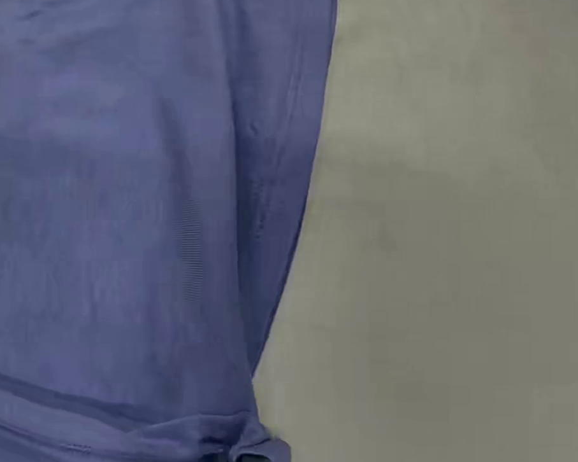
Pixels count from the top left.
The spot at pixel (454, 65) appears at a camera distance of 20.8 centimeters.
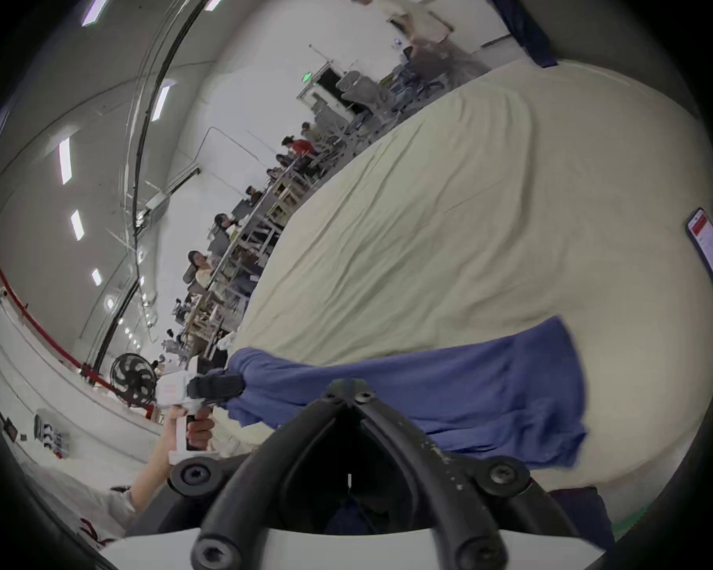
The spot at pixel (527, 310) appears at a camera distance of 21.2 centimeters.
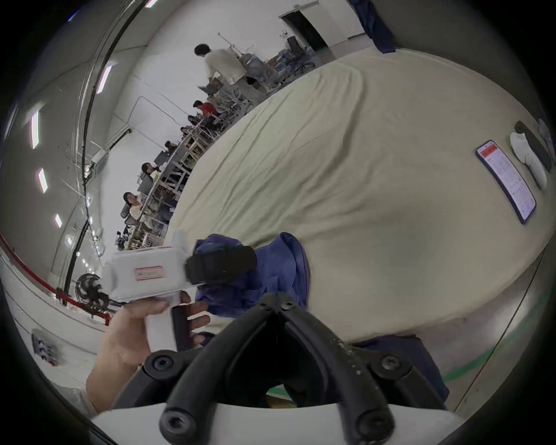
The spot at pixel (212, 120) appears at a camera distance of 400.6 centimeters.
